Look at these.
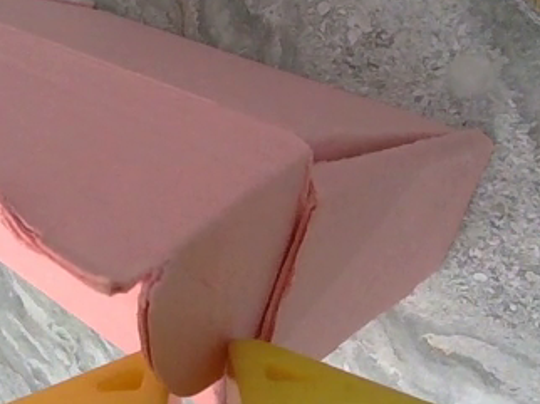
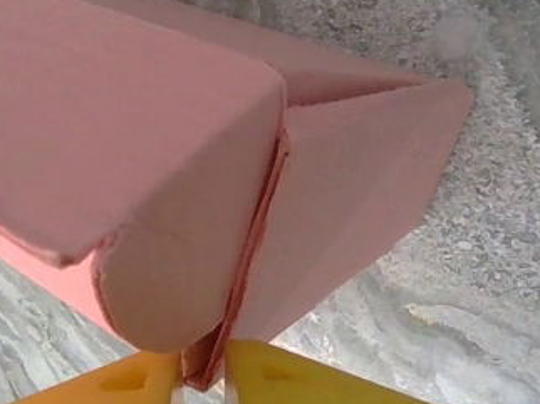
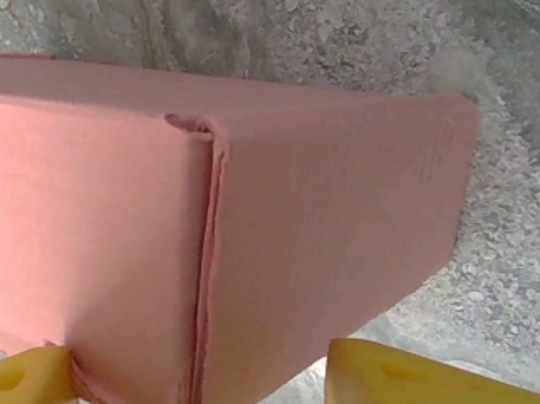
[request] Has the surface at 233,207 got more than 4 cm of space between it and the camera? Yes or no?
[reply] yes
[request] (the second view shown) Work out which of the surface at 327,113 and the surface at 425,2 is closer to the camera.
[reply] surface at 327,113
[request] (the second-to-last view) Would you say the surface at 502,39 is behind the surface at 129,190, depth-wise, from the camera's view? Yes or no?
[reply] yes
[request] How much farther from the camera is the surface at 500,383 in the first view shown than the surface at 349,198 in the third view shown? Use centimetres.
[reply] 7.9
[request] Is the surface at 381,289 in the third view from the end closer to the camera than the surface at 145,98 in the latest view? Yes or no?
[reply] no
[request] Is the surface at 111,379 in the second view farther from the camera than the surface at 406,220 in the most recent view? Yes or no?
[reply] no
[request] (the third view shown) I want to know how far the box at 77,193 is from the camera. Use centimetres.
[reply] 8.7
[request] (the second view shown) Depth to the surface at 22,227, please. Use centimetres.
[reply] 6.3
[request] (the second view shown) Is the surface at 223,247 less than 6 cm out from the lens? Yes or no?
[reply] no
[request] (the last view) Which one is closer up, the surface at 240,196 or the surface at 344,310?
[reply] surface at 240,196
